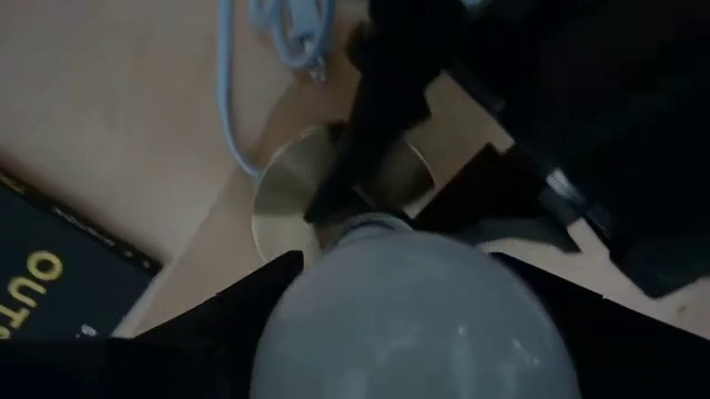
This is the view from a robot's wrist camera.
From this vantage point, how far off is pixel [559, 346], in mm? Depth: 61 mm.
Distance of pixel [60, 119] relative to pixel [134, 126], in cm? 3.1 cm
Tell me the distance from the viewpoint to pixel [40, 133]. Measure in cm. The camera is 16.5 cm from pixel [40, 133].
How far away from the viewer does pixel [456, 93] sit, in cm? Maybe 19.3 cm.
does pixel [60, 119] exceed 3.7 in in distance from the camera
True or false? true
